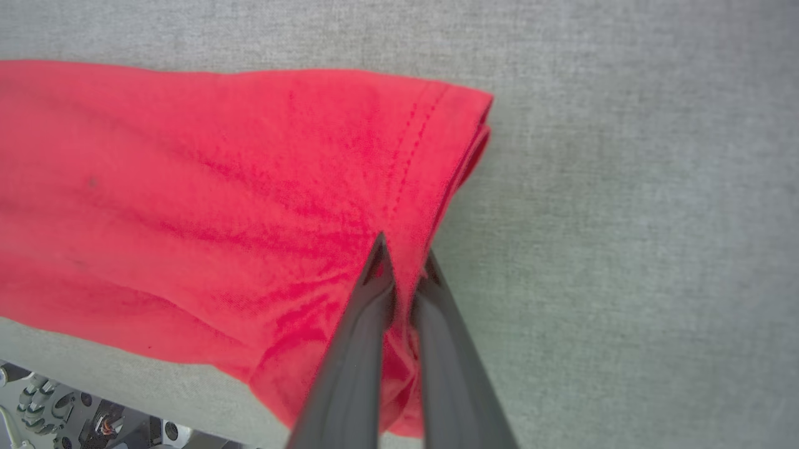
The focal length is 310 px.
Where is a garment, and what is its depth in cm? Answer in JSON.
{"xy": [206, 189], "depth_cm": 12.8}
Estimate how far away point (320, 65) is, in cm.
11.5
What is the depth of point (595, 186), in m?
0.10
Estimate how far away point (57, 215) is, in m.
0.15
